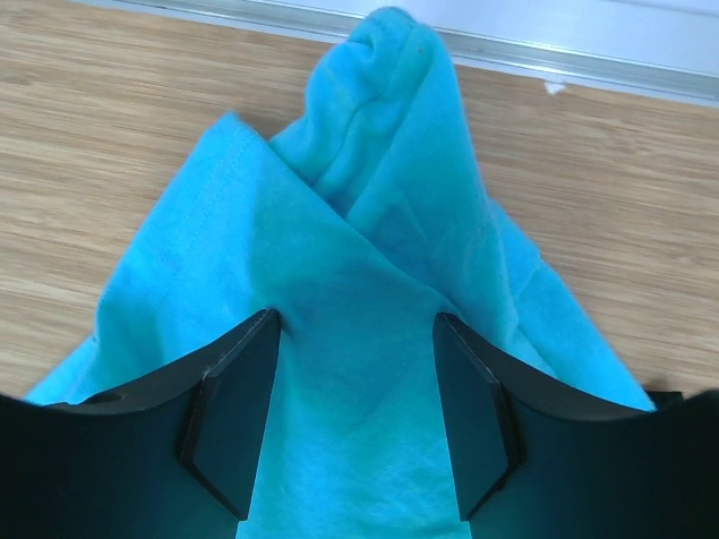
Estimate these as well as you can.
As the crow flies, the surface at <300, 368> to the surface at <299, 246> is 1.7 in.
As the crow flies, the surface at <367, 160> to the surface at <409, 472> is 4.2 in.
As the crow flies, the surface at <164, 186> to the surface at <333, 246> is 2.8 in.
